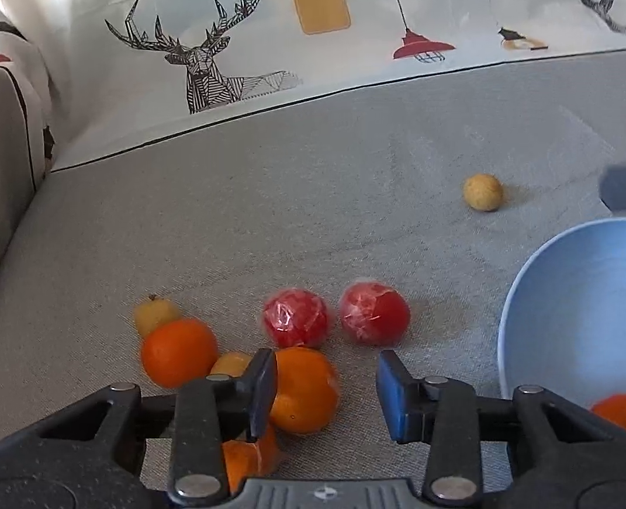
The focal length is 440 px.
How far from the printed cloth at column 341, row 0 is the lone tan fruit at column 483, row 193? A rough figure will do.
Approximately 333 mm.

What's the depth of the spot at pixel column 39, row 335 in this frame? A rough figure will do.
Approximately 229 mm.

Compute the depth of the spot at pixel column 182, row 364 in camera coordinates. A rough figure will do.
Approximately 189 mm.

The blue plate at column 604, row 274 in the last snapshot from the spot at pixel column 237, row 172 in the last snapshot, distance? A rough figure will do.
Approximately 268 mm.

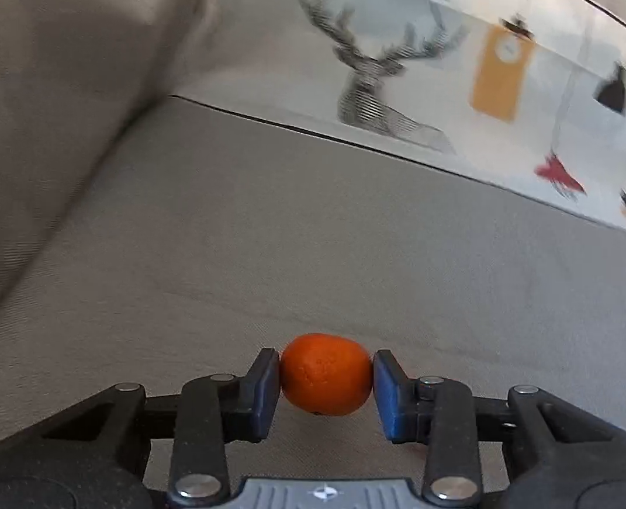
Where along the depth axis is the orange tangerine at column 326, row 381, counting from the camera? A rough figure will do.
Approximately 139 mm.

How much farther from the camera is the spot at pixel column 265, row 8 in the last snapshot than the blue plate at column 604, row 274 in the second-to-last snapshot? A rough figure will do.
195 mm.

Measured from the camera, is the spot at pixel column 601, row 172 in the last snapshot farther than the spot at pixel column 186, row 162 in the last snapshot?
Yes.

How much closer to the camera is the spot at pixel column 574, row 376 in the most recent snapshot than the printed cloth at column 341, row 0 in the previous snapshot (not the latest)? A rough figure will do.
205 mm.

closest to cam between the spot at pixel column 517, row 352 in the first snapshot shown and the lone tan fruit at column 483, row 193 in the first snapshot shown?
The spot at pixel column 517, row 352 in the first snapshot shown.

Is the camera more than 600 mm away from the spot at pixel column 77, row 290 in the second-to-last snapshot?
No.

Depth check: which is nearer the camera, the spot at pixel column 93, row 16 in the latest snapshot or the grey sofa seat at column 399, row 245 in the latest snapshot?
The spot at pixel column 93, row 16 in the latest snapshot.

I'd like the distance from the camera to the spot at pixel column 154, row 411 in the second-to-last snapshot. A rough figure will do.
Approximately 89 mm.

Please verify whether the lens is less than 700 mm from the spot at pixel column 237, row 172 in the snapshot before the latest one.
Yes.

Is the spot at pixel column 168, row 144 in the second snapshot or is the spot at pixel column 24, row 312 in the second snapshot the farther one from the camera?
The spot at pixel column 168, row 144 in the second snapshot.

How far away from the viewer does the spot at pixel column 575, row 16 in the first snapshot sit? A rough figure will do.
Approximately 490 mm.

